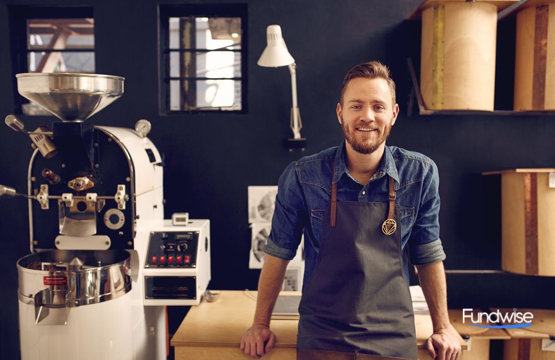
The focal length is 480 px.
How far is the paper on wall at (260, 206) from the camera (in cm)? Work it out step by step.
Edge pixels: (262, 185), (262, 222)
True span: about 22.8 cm
Span in the image = 222 - 185 = 37 px
Distance = focal length * true span / span in the image = 480 * 22.8 / 37 = 295.8 cm
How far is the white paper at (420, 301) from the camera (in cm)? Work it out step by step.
Edge pixels: (416, 285), (421, 314)
True span: about 15.1 cm
Span in the image = sqrt((421 - 416)^2 + (314 - 285)^2) = 29 px
Distance = focal length * true span / span in the image = 480 * 15.1 / 29 = 249.9 cm
